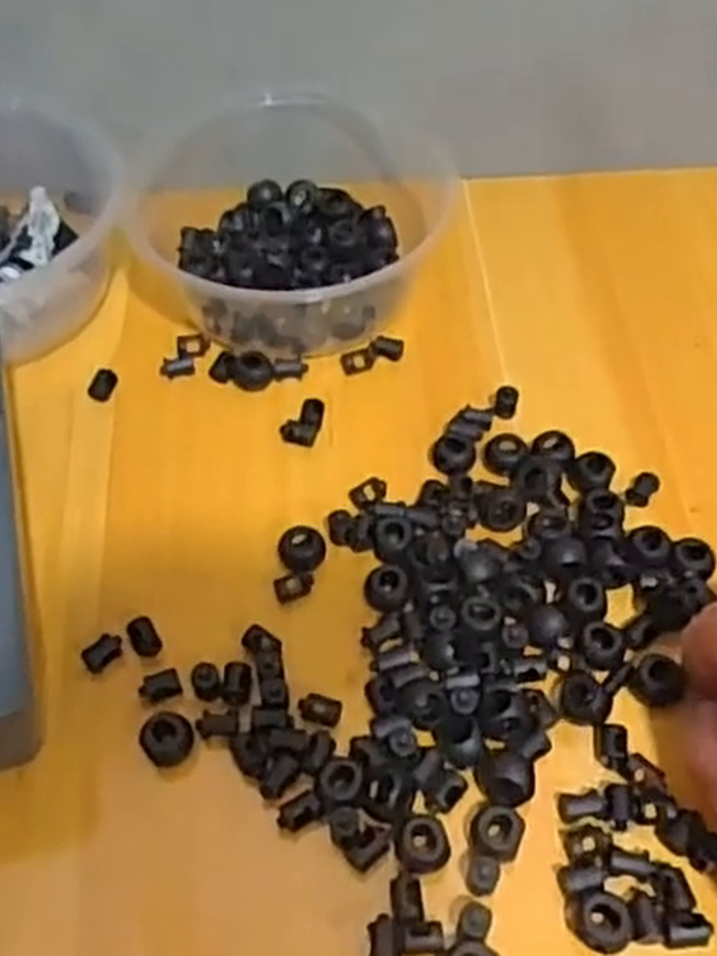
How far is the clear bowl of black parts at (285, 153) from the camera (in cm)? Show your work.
Edges: (124, 223), (447, 223)
Actual size ≈ 15.3 cm
Apparent size = 447 - 124 = 323 px
Focal length ≈ 1070 px
Depth = focal length · actual size / apparent size = 1070 · 15.3 / 323 = 50.7 cm
